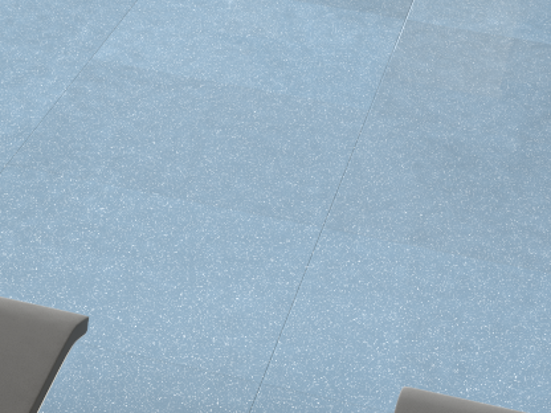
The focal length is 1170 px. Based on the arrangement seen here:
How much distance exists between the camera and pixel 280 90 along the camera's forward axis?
9.80 ft

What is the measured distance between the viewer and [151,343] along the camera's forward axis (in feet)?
7.37

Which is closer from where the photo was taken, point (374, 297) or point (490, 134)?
point (374, 297)

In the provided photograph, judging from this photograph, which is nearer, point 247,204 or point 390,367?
point 390,367

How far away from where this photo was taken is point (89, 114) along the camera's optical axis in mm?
2864

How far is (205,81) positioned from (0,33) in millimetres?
588

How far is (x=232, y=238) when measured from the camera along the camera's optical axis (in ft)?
8.23

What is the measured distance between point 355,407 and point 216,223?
1.96 feet

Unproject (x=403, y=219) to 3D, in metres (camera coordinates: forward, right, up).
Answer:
(2.59, 0.28, -0.03)

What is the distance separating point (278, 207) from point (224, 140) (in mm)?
282

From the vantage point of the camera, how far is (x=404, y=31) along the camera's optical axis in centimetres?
326

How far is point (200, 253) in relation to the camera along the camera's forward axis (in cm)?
247

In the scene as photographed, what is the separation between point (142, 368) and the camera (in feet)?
7.20

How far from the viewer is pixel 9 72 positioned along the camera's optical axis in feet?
9.85

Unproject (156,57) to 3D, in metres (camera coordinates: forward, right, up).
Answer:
(3.09, -0.31, 0.39)

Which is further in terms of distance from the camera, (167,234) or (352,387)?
(167,234)

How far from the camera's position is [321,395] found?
84.9 inches

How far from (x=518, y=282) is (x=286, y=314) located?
50 cm

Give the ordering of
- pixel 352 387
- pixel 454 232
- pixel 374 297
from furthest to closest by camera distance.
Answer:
pixel 454 232, pixel 374 297, pixel 352 387

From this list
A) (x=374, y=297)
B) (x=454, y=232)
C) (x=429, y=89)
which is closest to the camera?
(x=374, y=297)

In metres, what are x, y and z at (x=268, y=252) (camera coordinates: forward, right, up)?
(2.48, -0.01, -0.10)

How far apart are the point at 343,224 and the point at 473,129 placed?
0.52 metres

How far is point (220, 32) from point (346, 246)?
3.11 ft
